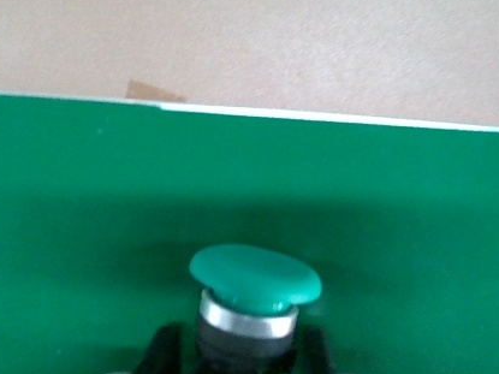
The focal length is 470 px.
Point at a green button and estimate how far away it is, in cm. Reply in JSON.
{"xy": [251, 292], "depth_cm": 12.2}
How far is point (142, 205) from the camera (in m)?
0.153
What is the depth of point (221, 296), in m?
0.124
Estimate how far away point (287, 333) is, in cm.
12.5
